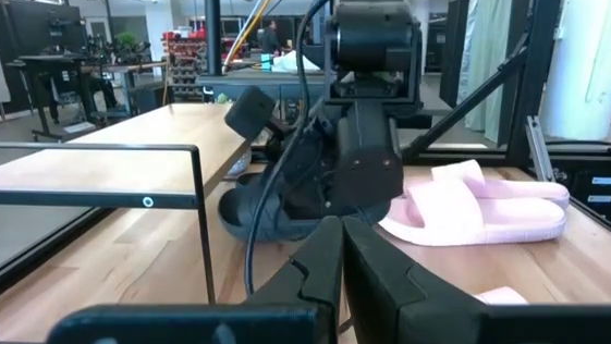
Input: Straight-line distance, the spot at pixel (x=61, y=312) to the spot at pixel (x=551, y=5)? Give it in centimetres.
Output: 85.2
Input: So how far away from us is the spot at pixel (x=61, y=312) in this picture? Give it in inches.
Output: 13.8
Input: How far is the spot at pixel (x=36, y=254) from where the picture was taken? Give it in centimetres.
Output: 42.5
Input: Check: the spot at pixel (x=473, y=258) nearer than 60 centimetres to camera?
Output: Yes.
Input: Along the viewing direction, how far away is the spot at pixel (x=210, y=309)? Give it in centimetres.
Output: 3.5
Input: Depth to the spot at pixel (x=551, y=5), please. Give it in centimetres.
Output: 61.6
